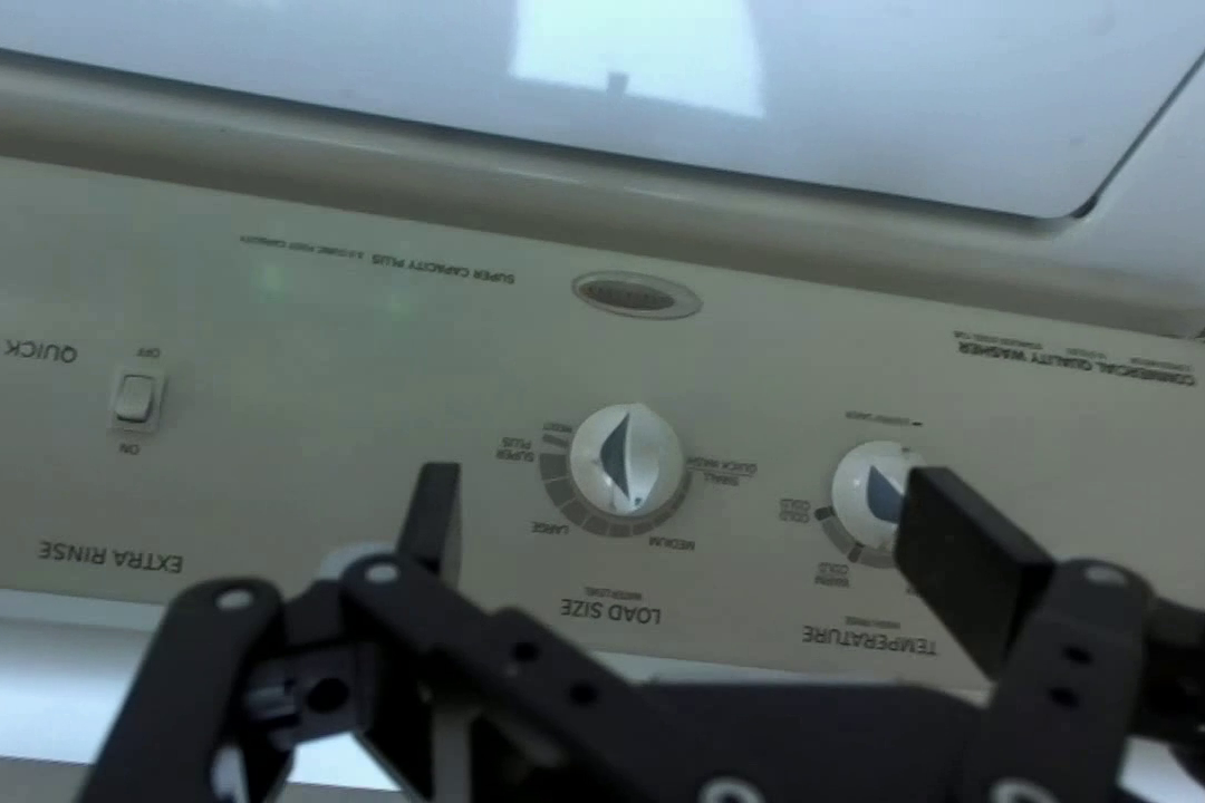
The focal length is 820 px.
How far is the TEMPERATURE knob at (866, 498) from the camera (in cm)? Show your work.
True size ≈ 3.8 cm
Endpoints: (853, 541), (884, 440)
Size in the image = √((884 − 853)² + (541 − 440)²) = 106 px
Depth = focal length × true size / size in the image = 820 × 3.8 / 106 = 29.4 cm
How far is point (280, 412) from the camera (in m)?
0.279
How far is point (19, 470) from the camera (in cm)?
26.6
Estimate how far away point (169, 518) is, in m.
0.269
